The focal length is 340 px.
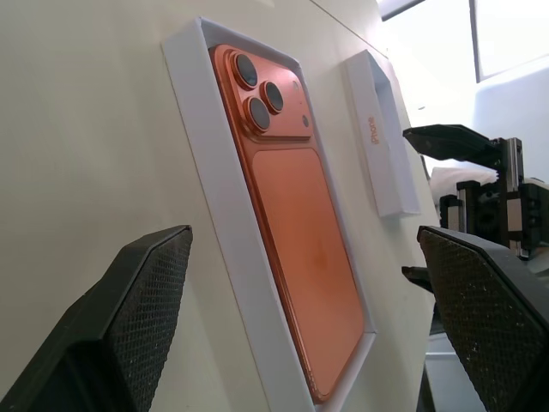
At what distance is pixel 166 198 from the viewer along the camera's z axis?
13.0 centimetres

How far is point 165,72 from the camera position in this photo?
0.479ft

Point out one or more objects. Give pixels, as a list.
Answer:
- phone [300, 214]

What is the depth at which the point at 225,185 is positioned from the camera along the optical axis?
0.14 metres

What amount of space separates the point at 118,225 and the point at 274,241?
0.217 ft

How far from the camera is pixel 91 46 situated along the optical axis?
0.388 feet

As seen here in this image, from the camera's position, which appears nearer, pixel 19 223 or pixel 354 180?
pixel 19 223

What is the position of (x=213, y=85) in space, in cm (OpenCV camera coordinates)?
(-2.6, -5.1, 13.9)

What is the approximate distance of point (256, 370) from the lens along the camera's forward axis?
14.8 centimetres

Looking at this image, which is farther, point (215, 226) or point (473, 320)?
point (215, 226)

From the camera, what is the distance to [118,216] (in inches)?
4.40

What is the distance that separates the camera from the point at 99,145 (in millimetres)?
112

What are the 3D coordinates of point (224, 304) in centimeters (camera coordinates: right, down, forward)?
(-2.1, 4.0, 14.1)

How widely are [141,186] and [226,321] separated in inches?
2.54

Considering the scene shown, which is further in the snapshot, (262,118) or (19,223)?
(262,118)

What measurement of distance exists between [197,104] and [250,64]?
38mm

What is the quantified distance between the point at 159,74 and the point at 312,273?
0.391 feet

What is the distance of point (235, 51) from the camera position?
0.16 m
